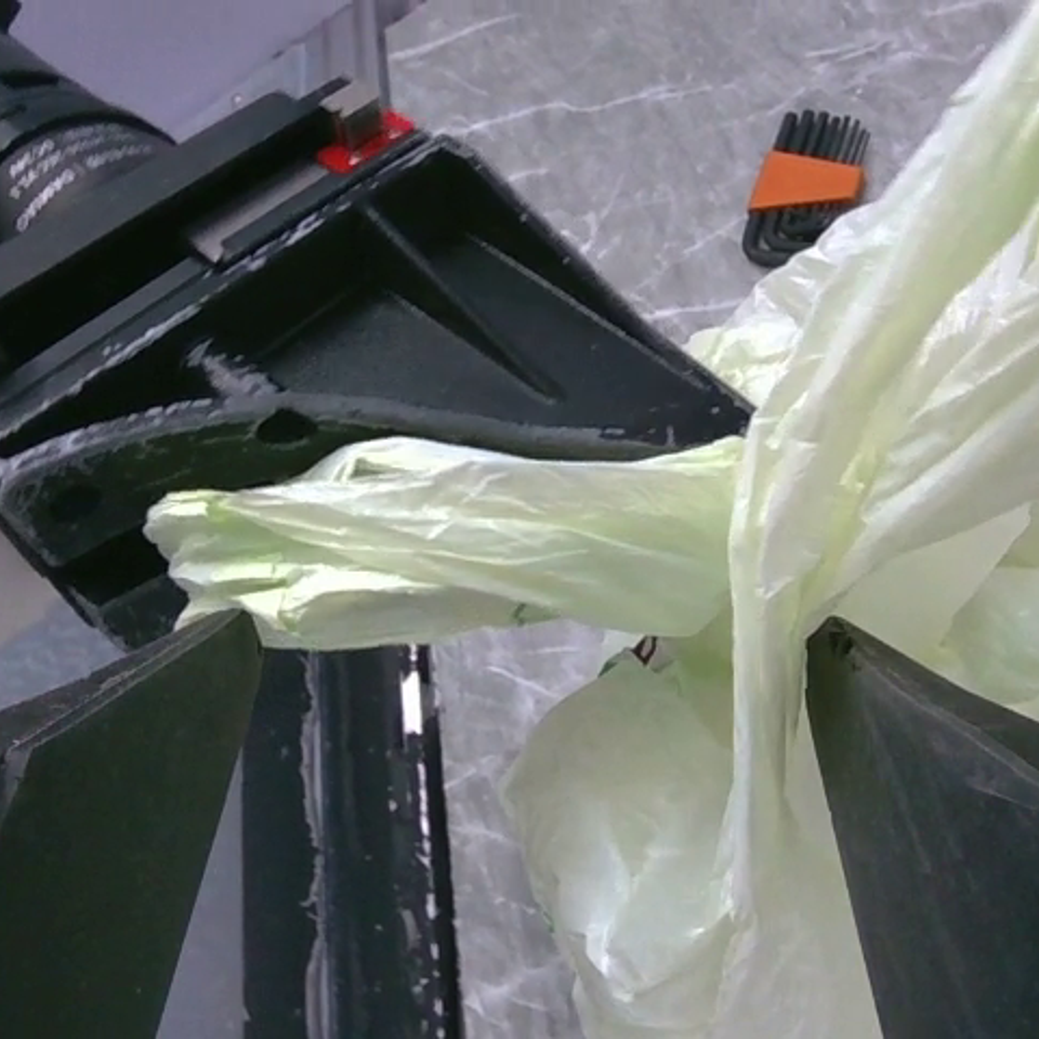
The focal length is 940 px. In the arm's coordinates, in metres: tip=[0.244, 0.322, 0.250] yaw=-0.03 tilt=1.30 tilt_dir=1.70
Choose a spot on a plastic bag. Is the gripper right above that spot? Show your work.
Plastic bag: at (998, 485)
Going straight down, the gripper lands at: (524, 632)
Error right in the picture ≈ 0.072 m
Error up in the picture ≈ 0.013 m
Picture right, in the arm's axes = (cos(yaw), sin(yaw)) = (cos(-0.03), sin(-0.03)) = (1.000, -0.030)
Picture up, in the arm's axes = (-sin(yaw), cos(yaw)) = (0.030, 1.000)
Move = error right × picture right + error up × picture up = 0.072 × (1.000, -0.030) + 0.013 × (0.030, 1.000) = (0.072, 0.011) m
Target = tip + move = (0.244, 0.322) + (0.072, 0.011) = (0.316, 0.333) m
Length of the move = √(0.072² + 0.011²) = 0.073 m
Lined up (within 0.02 m)? 0.073 ≥ 0.02, so no
